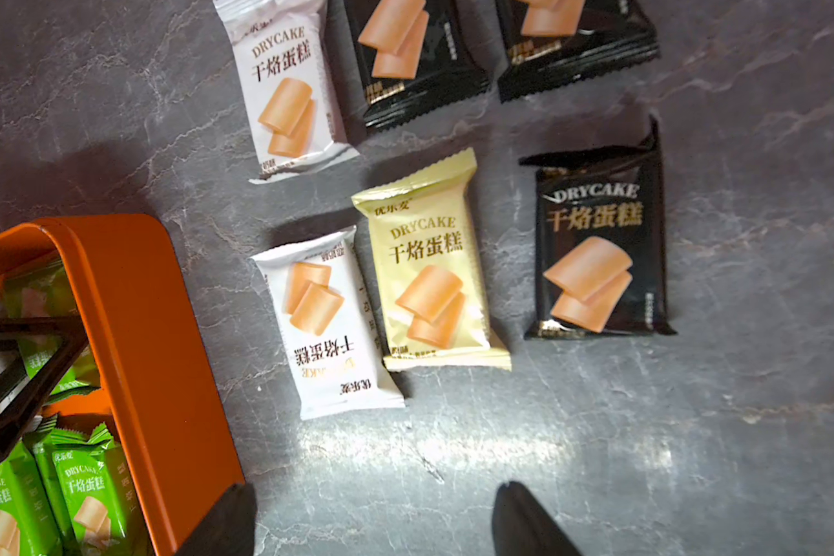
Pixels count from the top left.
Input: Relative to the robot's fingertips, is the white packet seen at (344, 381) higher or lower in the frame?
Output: higher
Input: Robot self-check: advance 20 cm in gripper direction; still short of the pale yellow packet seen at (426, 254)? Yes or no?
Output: no
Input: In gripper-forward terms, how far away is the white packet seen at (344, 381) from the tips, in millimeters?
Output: 97 mm
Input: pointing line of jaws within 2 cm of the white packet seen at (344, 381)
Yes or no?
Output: no
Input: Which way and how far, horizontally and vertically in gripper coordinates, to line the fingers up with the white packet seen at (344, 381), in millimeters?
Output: left: 13 mm; down: 48 mm
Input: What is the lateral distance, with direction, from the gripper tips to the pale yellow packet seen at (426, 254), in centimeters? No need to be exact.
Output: right: 2 cm
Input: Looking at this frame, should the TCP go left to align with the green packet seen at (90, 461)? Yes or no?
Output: yes
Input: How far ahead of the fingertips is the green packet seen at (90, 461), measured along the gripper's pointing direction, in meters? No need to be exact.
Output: 0.12 m
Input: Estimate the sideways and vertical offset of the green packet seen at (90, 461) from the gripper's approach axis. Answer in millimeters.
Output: left: 165 mm; down: 123 mm
